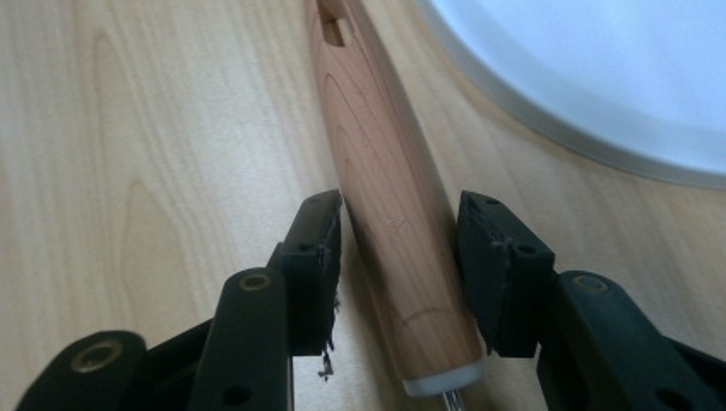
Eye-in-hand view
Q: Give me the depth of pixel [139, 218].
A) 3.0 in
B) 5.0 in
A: B) 5.0 in
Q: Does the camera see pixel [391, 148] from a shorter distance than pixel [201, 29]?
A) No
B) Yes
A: B) Yes
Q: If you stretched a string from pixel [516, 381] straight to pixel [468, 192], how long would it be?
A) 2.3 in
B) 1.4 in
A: A) 2.3 in
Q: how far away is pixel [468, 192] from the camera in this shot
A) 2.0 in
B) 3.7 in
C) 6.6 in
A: B) 3.7 in
